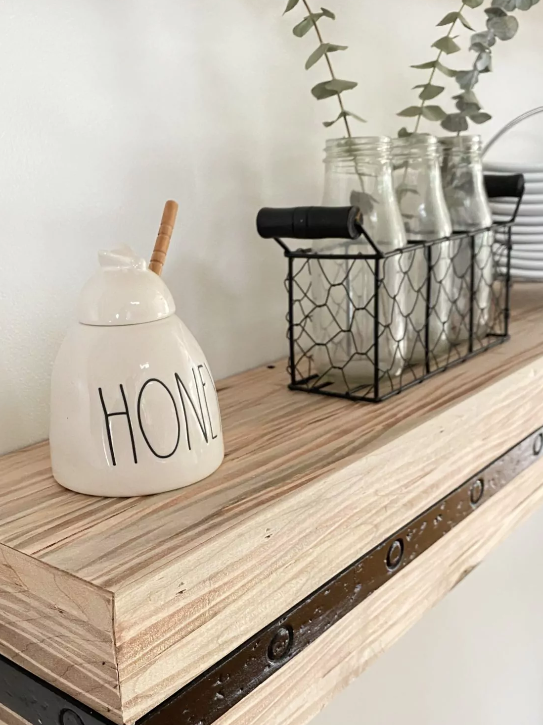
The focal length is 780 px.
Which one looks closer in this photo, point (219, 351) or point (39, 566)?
point (39, 566)

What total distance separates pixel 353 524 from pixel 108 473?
0.56 ft

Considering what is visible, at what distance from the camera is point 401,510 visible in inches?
22.7

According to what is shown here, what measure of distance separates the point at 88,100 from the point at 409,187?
0.31m

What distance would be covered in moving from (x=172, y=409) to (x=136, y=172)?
0.84 feet

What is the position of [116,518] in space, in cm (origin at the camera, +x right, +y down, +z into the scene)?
(-9, 9, 44)

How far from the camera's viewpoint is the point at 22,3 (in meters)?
0.54

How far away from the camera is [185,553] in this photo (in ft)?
1.30

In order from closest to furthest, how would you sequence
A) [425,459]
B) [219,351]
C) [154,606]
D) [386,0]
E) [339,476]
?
[154,606] < [339,476] < [425,459] < [219,351] < [386,0]

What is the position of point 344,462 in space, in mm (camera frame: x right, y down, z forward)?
(48, 66, 510)

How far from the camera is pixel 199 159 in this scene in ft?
2.28

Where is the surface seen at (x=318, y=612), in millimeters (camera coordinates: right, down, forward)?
(32, 167, 511)

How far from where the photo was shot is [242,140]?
736mm

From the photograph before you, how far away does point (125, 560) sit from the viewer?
39 centimetres

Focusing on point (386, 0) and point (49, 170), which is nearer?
point (49, 170)

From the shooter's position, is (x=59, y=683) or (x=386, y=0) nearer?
(x=59, y=683)

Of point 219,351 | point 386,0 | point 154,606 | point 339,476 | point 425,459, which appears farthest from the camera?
point 386,0

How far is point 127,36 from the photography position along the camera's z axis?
0.62m

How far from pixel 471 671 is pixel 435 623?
19cm

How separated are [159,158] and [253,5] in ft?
0.61

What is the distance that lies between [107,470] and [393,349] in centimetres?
30

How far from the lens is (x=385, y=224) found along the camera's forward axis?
664 mm

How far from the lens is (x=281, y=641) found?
1.57 feet
